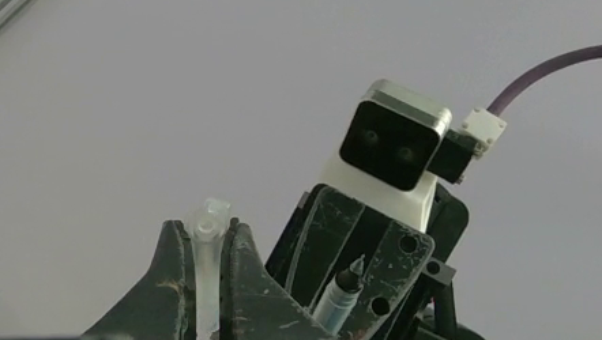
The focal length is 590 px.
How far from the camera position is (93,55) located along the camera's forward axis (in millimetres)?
794

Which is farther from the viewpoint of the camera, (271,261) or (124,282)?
(124,282)

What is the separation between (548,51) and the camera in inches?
31.49

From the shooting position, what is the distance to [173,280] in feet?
0.33

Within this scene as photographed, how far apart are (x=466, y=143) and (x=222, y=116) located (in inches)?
20.67

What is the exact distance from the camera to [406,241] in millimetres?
274

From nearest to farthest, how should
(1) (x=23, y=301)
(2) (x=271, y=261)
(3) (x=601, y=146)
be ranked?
(2) (x=271, y=261) < (1) (x=23, y=301) < (3) (x=601, y=146)

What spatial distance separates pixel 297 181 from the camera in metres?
0.77

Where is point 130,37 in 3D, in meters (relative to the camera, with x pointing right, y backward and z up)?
(-0.241, -0.800, 0.187)

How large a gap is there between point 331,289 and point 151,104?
585 millimetres

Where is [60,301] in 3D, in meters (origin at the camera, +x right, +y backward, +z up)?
(-0.315, -0.736, -0.173)

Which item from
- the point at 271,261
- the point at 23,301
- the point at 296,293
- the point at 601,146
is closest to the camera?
the point at 296,293

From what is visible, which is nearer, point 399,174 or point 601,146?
point 399,174

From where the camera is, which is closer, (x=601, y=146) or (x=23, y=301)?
(x=23, y=301)

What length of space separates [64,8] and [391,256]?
711mm

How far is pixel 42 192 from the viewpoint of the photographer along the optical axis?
76.0cm

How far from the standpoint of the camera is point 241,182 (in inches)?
30.18

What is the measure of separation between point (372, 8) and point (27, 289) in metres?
0.59

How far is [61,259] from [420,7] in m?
0.58

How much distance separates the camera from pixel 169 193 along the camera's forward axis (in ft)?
2.50

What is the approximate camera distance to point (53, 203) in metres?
0.76

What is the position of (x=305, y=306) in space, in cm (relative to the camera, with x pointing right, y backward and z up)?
(0.1, -25.7, -5.9)

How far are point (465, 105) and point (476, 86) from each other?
0.03 meters
